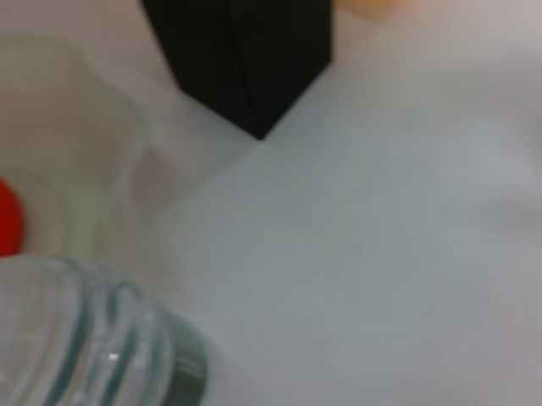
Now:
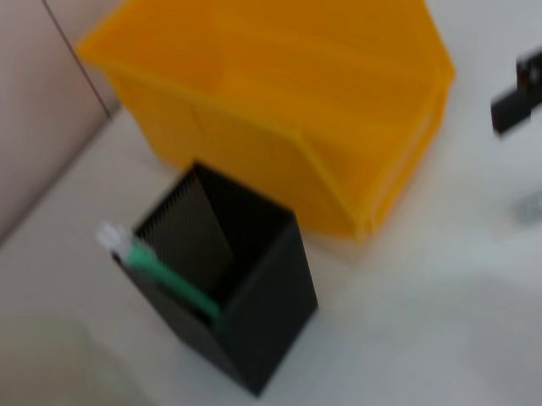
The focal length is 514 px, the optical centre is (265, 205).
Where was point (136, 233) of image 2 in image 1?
out of view
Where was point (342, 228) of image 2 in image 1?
out of view
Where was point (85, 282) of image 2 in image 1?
[72, 40]
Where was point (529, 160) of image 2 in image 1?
out of view
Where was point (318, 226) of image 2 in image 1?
out of view
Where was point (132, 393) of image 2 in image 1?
[131, 121]
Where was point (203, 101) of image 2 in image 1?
out of view
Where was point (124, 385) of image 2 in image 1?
[122, 113]
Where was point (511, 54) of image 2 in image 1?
out of view
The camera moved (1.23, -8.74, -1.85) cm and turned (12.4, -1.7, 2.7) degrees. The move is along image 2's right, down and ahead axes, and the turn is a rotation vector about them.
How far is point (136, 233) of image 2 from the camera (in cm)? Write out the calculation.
In image 1: out of view, so can't triangulate
Estimated depth ≈ 27.8 cm
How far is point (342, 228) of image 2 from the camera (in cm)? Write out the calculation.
In image 1: out of view, so can't triangulate
Estimated depth ≈ 33.9 cm
